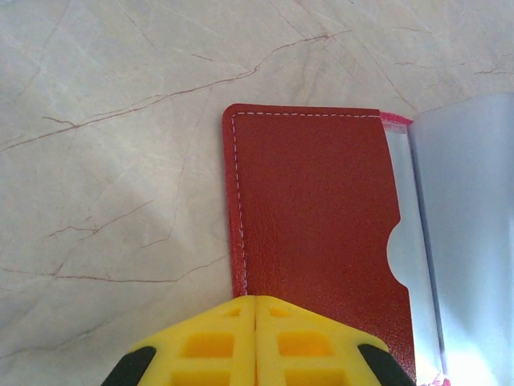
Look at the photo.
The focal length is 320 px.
(1) How long is a straight line from the fingertips to the card holder at (313, 217) in cm? Round it. Digits only.
Solution: 4
